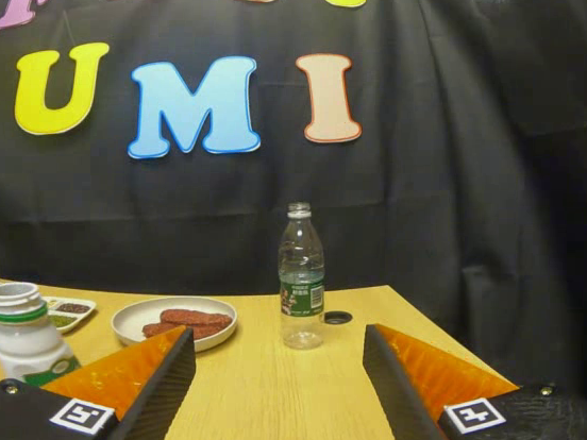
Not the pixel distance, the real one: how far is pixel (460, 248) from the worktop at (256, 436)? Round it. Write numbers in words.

Seventy-seven centimetres.

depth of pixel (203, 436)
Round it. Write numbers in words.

Twenty-seven centimetres.

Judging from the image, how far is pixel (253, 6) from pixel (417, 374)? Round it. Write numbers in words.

One hundred two centimetres.

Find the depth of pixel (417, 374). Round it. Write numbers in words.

Eleven centimetres.

